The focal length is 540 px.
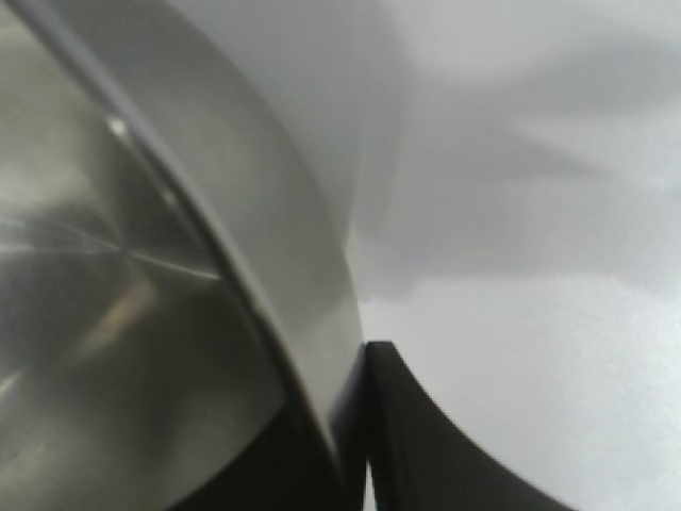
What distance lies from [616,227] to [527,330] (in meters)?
0.041

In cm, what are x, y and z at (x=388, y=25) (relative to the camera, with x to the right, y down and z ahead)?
(1.3, -6.1, 15.4)

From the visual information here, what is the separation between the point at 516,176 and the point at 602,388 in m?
0.070

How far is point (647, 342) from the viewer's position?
6.15 inches

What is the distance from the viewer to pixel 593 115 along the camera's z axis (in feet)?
0.468

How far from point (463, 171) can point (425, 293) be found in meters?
0.041

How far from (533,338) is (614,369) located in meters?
0.024

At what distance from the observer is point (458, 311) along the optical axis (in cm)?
17.4

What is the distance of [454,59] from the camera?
151 mm

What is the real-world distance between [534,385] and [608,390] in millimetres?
21

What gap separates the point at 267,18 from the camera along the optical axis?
0.532ft

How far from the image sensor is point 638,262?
15.0 cm

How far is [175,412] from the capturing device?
0.593 feet

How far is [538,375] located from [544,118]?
79 mm

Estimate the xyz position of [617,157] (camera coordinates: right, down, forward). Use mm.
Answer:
(71, -23, 144)

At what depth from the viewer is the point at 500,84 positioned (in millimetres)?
148

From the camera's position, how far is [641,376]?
0.160m

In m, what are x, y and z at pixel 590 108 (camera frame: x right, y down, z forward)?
(0.064, -0.035, 0.142)
